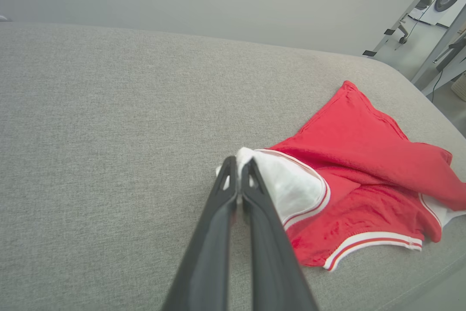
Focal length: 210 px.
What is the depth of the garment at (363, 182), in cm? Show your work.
Real size ≈ 21.4 cm
Edge pixels: (318, 111), (405, 247)
Apparent size = √((405 - 318)² + (247 - 111)²) = 161 px
Distance = focal length × real size / apparent size = 210 × 21.4 / 161 = 27.9 cm
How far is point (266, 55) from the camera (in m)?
0.418
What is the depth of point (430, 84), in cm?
116.5
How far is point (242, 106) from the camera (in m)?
0.301
